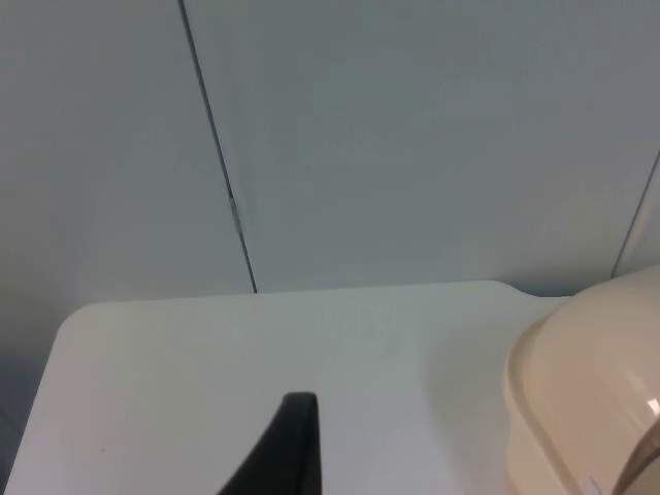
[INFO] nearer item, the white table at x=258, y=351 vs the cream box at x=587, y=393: the cream box
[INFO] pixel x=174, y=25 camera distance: 47.6 cm
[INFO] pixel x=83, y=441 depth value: 60.0 cm
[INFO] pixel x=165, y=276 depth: 68.9 cm
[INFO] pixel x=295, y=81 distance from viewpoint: 51.5 cm
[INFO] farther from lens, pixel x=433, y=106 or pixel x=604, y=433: pixel x=433, y=106
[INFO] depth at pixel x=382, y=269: 69.0 cm
